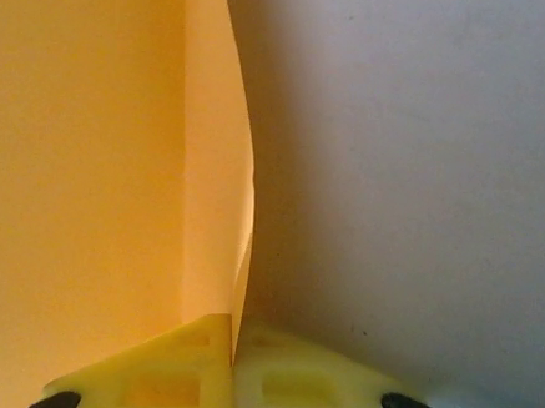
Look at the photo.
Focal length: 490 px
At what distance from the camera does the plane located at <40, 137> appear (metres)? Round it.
About 0.09 m

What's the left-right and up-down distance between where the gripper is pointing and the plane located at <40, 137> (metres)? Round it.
0.04 m to the left; 0.03 m up

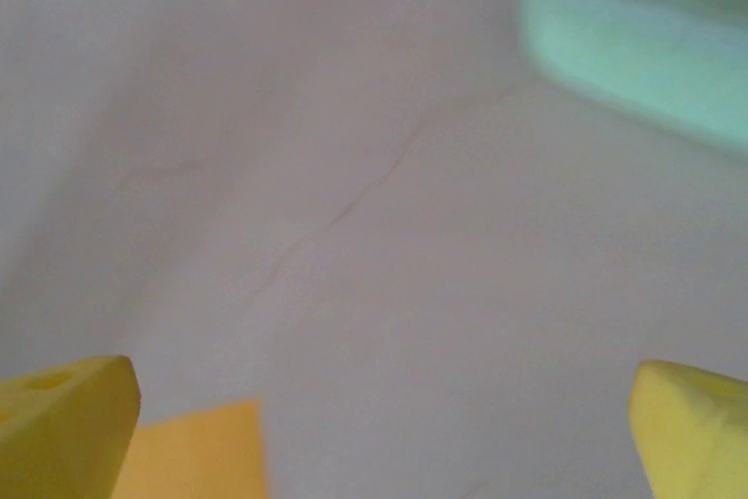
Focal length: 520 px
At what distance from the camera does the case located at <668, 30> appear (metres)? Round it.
About 0.22 m

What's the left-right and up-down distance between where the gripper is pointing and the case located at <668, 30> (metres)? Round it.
0.12 m to the right; 0.04 m up

